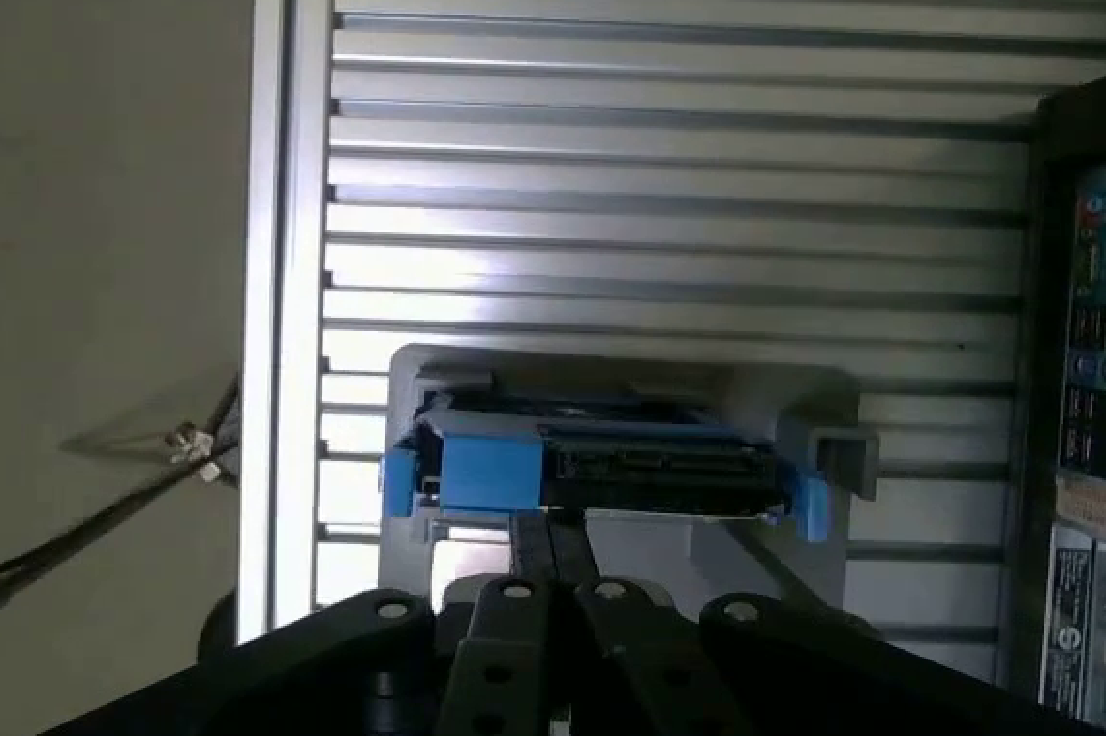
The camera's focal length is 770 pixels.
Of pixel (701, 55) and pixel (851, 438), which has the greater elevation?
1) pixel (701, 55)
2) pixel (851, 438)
2

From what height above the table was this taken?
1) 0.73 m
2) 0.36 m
2

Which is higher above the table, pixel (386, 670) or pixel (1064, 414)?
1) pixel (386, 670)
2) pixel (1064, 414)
1

